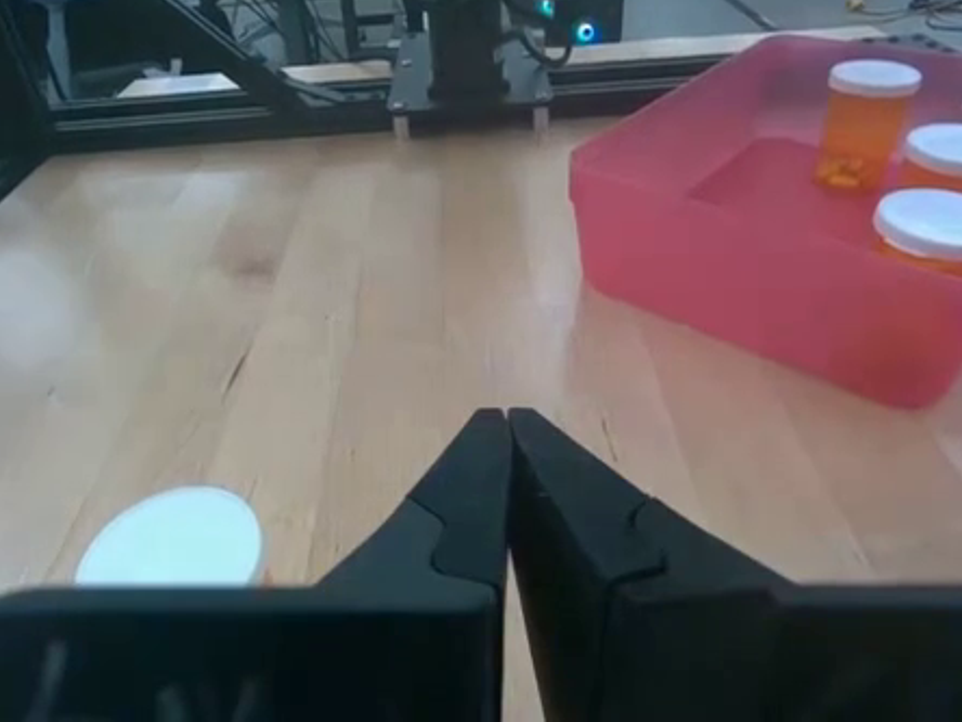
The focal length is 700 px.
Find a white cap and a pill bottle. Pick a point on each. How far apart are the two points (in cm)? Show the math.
White cap: at (939, 224), depth: about 26.5 cm
Pill bottle: at (872, 85), depth: about 38.6 cm
Offset in the image plane: about 10.8 cm
Depth offset = 38.6 - 26.5 = 12.1 cm
Total distance = sqrt(offset in the image plane^2 + depth offset^2) = sqrt(10.8^2 + 12.1^2) = 16.2 cm
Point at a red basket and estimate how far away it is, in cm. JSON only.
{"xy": [722, 243], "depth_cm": 29.6}
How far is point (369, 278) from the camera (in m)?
0.395
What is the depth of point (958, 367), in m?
0.265
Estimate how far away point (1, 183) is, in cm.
52.5
